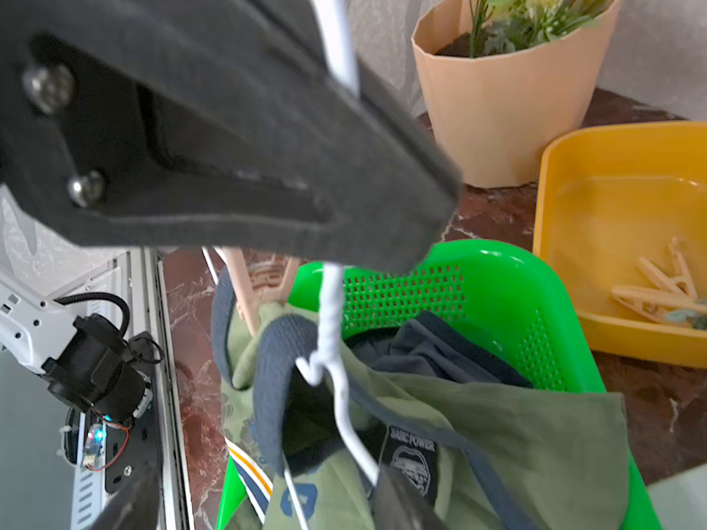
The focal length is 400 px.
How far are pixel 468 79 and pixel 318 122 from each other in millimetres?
446

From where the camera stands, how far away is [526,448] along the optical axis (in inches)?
11.67

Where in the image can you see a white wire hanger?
(328, 330)

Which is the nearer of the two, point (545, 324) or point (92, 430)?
point (545, 324)

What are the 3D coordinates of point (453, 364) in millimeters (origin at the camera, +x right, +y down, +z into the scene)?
(79, 78, 366)

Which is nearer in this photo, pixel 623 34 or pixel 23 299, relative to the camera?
pixel 23 299

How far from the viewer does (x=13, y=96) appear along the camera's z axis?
0.164ft

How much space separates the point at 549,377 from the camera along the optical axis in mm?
349

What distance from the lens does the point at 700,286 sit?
44.0cm

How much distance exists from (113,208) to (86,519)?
19.30 inches

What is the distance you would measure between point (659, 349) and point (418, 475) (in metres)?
0.249

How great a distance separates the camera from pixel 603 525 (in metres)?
0.260

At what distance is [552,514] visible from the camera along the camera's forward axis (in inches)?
10.49

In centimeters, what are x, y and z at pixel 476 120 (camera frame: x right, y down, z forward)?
(13.1, -15.4, 49.0)

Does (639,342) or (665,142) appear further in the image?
(665,142)

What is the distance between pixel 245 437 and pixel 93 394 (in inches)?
8.29

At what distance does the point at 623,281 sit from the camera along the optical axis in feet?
1.497

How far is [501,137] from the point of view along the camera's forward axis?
0.504 metres
